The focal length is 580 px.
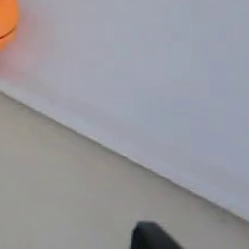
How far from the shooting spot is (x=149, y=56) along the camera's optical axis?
0.341 metres

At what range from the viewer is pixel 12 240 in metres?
0.322

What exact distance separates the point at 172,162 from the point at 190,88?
0.143 ft

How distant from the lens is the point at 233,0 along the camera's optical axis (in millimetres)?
342

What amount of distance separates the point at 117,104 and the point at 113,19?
0.182 ft

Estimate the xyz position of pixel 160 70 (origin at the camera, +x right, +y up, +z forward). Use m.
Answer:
(0.020, 0.031, 0.337)

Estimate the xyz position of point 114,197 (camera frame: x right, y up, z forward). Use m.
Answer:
(-0.005, -0.040, 0.319)

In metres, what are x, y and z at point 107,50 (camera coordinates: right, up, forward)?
(-0.010, 0.044, 0.348)

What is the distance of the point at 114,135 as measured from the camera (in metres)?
0.328

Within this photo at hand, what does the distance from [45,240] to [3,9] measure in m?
0.130

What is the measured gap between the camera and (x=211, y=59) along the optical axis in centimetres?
33.3

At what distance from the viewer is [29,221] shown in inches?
12.74

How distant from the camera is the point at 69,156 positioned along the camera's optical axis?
0.332 metres

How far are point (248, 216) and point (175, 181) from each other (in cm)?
3.9

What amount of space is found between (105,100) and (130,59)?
1.13 inches

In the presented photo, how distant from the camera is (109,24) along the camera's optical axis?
35.4cm

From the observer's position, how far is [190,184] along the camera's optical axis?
30.8cm

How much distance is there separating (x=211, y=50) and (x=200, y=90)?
2.5 centimetres
